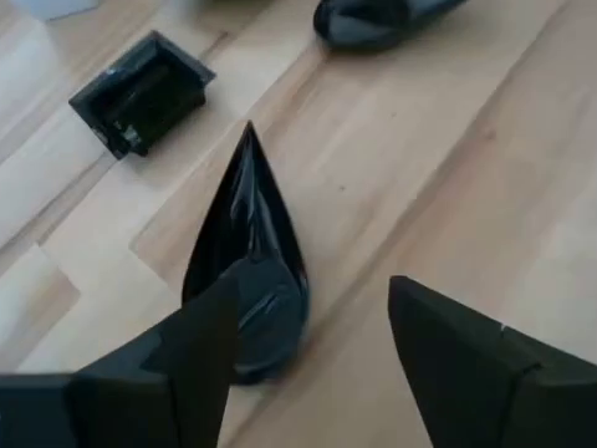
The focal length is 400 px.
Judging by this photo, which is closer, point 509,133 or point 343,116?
point 509,133

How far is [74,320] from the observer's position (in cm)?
16.9

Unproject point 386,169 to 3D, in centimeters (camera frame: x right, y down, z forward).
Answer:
(3.6, -2.2, 16.8)

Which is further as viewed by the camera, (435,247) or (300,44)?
(300,44)

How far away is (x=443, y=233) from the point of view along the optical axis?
15.2cm

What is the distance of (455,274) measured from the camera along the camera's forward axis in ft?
0.477

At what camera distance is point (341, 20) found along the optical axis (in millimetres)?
192

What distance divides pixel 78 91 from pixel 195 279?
5.35 inches

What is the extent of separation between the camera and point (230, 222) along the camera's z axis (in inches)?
5.94

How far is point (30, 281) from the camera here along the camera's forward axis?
0.597 ft

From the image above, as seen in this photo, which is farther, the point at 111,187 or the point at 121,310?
the point at 111,187

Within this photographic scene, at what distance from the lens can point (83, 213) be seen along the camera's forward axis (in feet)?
0.630

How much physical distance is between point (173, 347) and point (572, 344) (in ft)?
0.413

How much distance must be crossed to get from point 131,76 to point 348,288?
0.161 m

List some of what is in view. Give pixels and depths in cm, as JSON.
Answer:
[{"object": "teardrop plate", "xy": [249, 263], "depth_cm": 14.7}]

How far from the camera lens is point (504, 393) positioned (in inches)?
2.42

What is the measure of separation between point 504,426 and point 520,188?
0.374ft

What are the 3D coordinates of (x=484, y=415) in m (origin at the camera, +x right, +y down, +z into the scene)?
(0.030, 0.031, 0.067)
